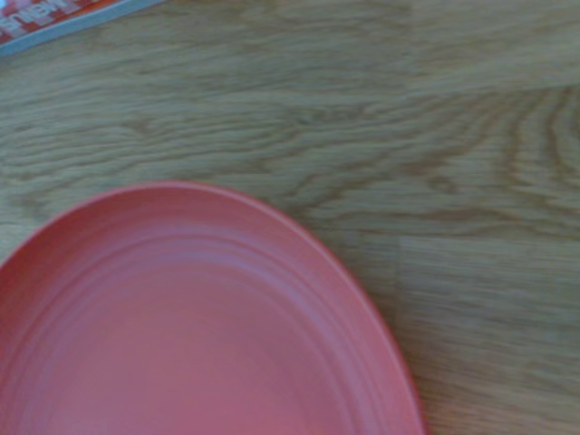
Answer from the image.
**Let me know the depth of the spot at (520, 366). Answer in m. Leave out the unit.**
0.171

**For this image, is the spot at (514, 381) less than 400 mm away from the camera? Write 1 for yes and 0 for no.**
1

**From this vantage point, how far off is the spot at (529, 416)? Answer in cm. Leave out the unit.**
16.8

